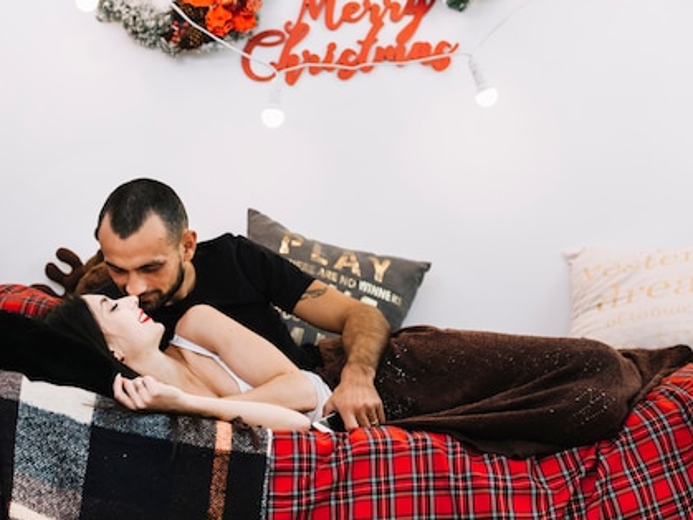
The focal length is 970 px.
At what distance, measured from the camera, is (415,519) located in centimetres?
142

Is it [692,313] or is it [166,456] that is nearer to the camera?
[166,456]

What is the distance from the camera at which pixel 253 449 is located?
140 centimetres

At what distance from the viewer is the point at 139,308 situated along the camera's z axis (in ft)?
5.37

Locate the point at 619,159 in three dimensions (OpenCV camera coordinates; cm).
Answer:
(75, -27, 268)

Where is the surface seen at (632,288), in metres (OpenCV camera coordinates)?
(0.69, 0.07, 2.37)

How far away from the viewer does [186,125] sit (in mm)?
2671

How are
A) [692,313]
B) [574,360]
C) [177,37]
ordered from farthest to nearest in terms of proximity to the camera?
[177,37] > [692,313] > [574,360]

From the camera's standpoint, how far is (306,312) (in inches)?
79.0

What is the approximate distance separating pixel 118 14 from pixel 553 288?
141 centimetres

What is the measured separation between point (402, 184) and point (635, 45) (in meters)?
0.75

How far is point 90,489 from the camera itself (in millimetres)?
1358

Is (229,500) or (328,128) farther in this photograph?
(328,128)

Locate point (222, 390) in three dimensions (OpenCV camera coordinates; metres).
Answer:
(-0.21, 0.22, 1.66)

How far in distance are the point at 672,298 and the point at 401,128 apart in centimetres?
87

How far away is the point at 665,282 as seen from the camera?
2.32m

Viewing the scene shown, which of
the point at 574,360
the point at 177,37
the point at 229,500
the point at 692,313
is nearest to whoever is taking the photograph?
the point at 229,500

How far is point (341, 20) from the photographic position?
2.71m

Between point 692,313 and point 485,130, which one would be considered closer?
point 692,313

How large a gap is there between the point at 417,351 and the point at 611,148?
1090mm

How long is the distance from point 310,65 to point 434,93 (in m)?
0.35

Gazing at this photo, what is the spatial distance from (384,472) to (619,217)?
57.6 inches

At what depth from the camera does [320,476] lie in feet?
4.64
